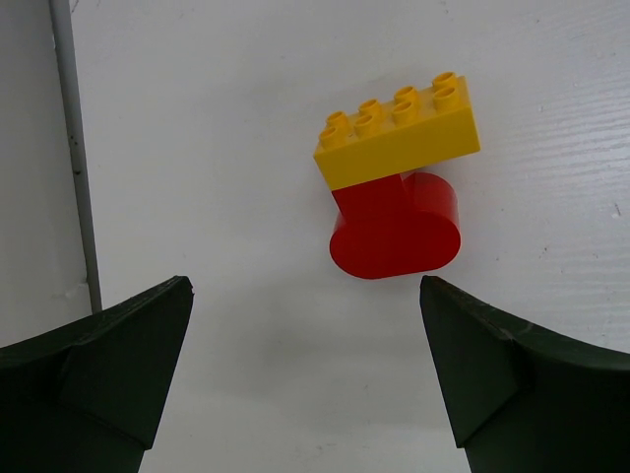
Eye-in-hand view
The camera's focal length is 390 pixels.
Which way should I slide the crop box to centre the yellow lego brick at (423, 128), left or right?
right
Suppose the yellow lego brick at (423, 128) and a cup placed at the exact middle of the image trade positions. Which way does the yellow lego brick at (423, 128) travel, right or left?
left
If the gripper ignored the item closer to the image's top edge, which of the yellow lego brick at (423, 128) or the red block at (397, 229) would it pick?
the red block
